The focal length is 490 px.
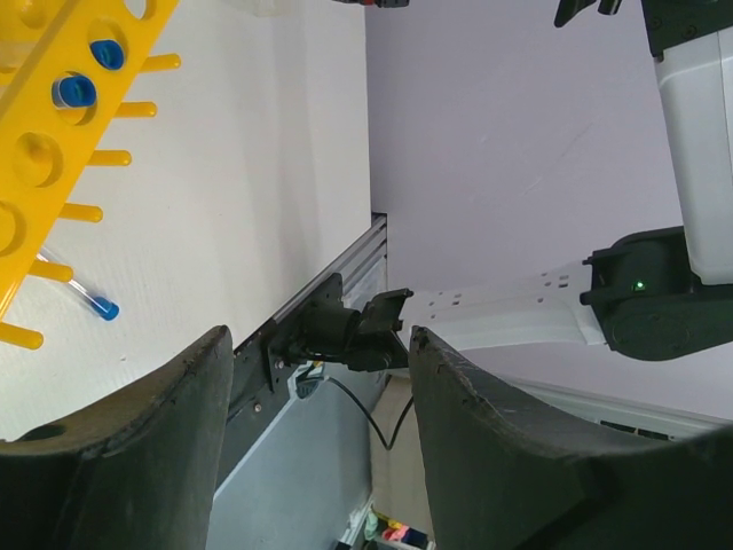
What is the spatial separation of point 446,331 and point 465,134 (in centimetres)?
38.4

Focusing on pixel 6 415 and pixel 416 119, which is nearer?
pixel 6 415

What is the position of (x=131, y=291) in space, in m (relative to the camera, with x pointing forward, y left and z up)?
(0.352, 0.175, -0.012)

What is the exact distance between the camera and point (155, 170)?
0.360 metres

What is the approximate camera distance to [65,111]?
19.9 cm

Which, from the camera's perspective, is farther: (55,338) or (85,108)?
(55,338)

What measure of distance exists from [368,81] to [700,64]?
0.563 m

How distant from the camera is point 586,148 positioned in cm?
71.5

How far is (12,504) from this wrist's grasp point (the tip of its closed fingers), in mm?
105

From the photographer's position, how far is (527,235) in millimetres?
797

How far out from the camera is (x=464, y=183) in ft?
2.614

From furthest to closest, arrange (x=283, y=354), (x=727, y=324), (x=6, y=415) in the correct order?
1. (x=283, y=354)
2. (x=727, y=324)
3. (x=6, y=415)

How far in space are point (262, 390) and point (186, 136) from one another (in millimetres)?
290

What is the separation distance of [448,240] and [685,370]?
40.7 cm

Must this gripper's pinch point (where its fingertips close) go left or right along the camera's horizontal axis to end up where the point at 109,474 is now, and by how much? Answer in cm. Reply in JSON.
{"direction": "left", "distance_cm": 1.9}

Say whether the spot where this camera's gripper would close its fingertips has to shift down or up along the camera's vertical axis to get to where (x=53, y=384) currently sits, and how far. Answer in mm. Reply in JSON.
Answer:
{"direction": "down", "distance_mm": 52}

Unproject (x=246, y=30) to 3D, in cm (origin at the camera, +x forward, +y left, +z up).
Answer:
(44.2, 11.0, 22.4)

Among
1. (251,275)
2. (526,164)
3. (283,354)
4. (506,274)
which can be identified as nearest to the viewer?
(251,275)

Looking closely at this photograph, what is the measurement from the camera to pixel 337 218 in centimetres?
68.5

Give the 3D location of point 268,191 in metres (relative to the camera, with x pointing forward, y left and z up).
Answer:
(0.512, 0.104, 0.088)

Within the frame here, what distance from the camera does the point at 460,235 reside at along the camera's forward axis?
0.836 m

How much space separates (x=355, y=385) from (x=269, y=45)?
21.75 inches

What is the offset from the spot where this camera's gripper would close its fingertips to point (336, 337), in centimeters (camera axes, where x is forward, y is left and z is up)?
(43.1, 2.3, -5.5)

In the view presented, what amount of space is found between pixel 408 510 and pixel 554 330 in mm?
669

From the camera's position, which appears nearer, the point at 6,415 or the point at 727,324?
the point at 6,415

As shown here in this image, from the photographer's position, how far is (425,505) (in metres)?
0.936

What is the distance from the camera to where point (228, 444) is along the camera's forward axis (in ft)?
1.612
